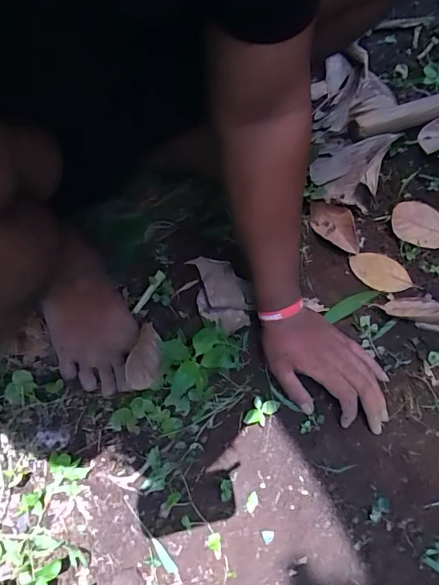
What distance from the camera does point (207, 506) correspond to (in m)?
0.501

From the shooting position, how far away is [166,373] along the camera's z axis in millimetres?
553

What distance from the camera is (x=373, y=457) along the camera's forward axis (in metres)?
0.518

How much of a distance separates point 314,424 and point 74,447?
0.933 ft

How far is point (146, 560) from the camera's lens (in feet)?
1.553

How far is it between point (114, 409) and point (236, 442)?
0.503 ft

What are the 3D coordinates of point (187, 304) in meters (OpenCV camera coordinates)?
(-0.044, 0.017, 0.614)

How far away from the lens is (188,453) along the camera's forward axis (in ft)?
1.740

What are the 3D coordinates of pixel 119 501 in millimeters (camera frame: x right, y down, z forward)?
(-111, 233, 498)

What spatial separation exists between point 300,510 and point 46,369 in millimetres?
347

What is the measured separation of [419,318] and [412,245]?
11.3 cm

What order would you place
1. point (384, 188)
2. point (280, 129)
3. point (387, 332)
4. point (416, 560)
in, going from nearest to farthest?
point (280, 129), point (416, 560), point (387, 332), point (384, 188)

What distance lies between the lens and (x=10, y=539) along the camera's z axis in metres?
0.464

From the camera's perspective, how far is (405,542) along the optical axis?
48.4cm

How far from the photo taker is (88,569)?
1.531ft

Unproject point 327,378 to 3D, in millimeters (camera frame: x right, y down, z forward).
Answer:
(123, 98, 508)

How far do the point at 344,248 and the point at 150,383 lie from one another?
0.328m

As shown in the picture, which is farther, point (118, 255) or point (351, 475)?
point (118, 255)

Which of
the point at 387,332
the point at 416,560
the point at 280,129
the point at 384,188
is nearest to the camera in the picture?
the point at 280,129

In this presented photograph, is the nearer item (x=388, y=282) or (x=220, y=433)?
(x=220, y=433)

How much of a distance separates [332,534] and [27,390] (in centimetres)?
38.1

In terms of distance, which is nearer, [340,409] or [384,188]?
[340,409]

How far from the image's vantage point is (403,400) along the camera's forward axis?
0.542 metres
